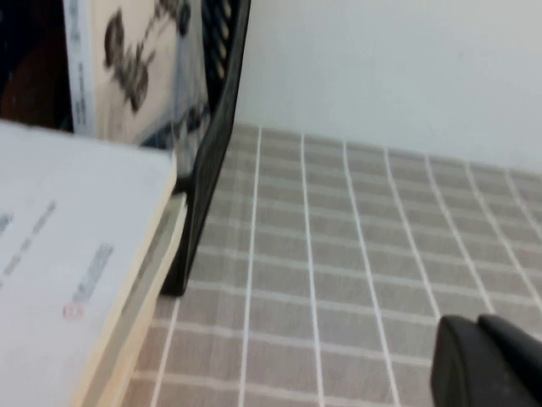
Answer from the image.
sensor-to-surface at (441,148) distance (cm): 63
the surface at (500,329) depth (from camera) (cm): 11
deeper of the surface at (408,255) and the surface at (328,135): surface at (328,135)
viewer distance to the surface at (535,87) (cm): 59
